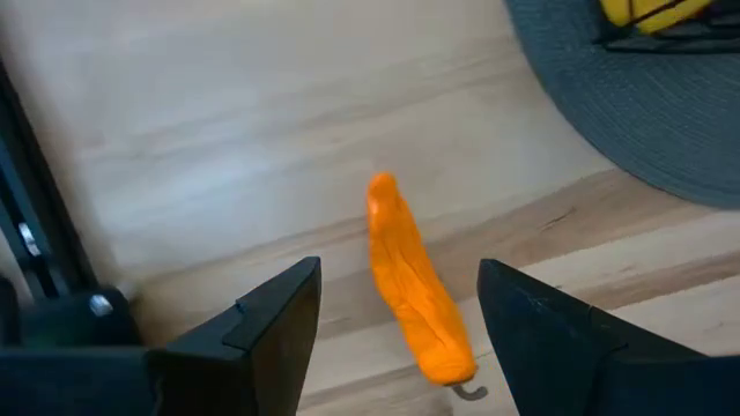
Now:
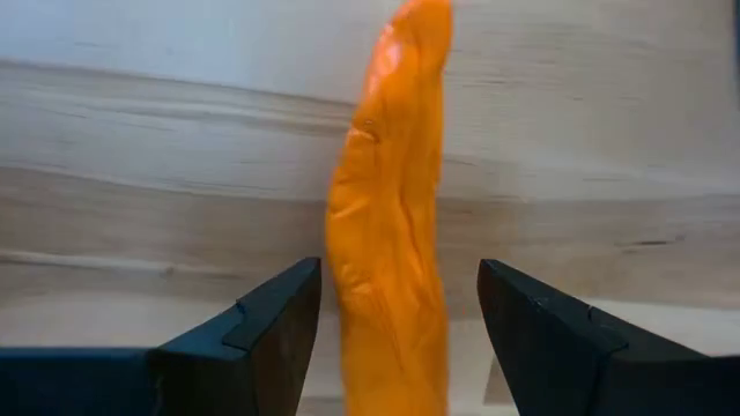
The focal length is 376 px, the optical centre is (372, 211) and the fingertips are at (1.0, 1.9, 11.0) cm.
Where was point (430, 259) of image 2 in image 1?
[432, 280]
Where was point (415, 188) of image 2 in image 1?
[410, 254]
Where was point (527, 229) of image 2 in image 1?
[480, 240]
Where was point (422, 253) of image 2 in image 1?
[425, 281]
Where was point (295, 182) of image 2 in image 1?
[351, 264]
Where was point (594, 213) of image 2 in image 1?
[514, 217]
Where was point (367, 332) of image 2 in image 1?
[412, 326]
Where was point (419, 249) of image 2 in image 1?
[422, 280]
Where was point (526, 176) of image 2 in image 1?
[466, 215]
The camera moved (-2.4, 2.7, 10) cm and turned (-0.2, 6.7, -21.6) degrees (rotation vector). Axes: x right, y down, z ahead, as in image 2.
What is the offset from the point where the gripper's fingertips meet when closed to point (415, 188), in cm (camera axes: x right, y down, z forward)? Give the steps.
Match in image 1: (410, 254)
Lens distortion: small
Corrected for the turn = (410, 254) rotated by (0.2, -6.7, 21.6) degrees = (349, 255)
Parallax in y = 255 - 188 = 67 px
Pixels from centre = 255 - 211 = 44 px
Depth = (focal length * move down - pixels from centre * move ahead) / parallax = (376 * 2.7 - 44 * 10) / 67 = (1015.2 - 440) / 67 = 575.2 / 67 = 8.6 cm
Right of the camera = (x - centre x) * depth / focal length = (415 - 372) * 8.6 / 376 = 1.0 cm
Down from the camera = (y - centre y) * depth / focal length = (188 - 211) * 8.6 / 376 = -0.5 cm
Offset = (right, down, depth) - fingertips = (1.0, -0.5, 8.6) - (1.0, 1.9, 11.0) = (0.0, -2.4, -2.4) cm
Would the fingertips close on that exact spot? no
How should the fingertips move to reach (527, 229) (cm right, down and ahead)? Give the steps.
Match in image 1: (480, 240)
Lens distortion: small
Corrected for the turn = (480, 240) rotated by (0.2, -6.7, 21.6) degrees = (417, 267)
Parallax in x = 417 - 527 = -110 px
Pixels from centre = 417 - 372 = 45 px
Depth = (focal length * move right - pixels from centre * move ahead) / parallax = (376 * (-2.4) - 45 * 10) / (-110) = (-902.4 - 450) / (-110) = -1352.4 / (-110) = 12.3 cm
Right of the camera = (x - centre x) * depth / focal length = (527 - 372) * 12.3 / 376 = 5.1 cm
Down from the camera = (y - centre y) * depth / focal length = (229 - 211) * 12.3 / 376 = 0.6 cm
Offset = (right, down, depth) - fingertips = (5.1, 0.6, 12.3) - (1.0, 1.9, 11.0) = (4.1, -1.3, 1.3) cm
Would the fingertips close on that exact spot? no
